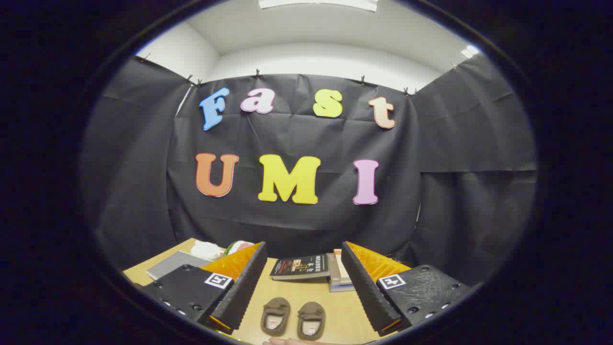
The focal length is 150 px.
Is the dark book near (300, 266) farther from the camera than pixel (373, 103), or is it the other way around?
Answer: pixel (373, 103)
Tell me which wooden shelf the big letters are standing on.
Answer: They're on a black curtain, not a shelf.
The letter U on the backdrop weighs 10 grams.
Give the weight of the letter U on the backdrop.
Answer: 10 grams
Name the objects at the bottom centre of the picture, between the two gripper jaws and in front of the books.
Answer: a pair of shoes
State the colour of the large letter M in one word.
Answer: Yellow
